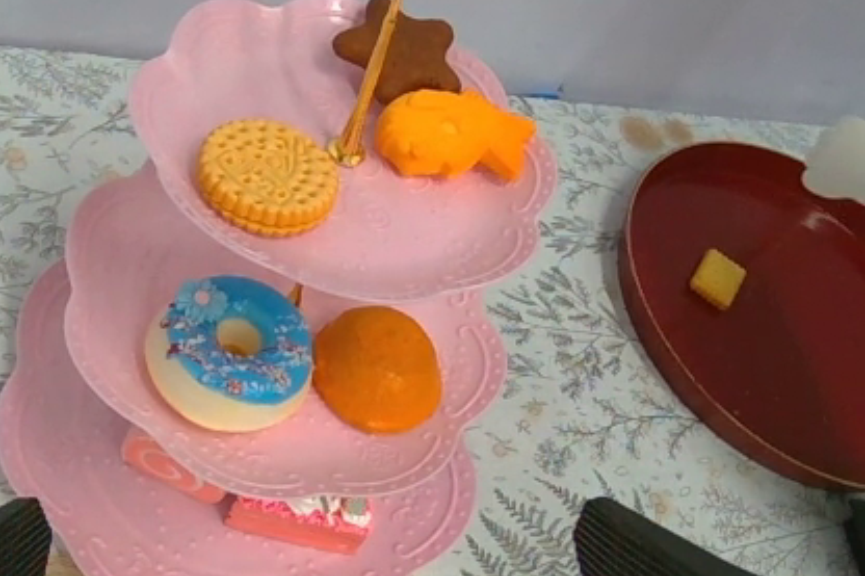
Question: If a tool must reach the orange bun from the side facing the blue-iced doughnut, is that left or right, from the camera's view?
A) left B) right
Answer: A)

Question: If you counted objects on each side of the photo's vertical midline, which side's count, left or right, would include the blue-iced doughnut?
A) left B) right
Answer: A)

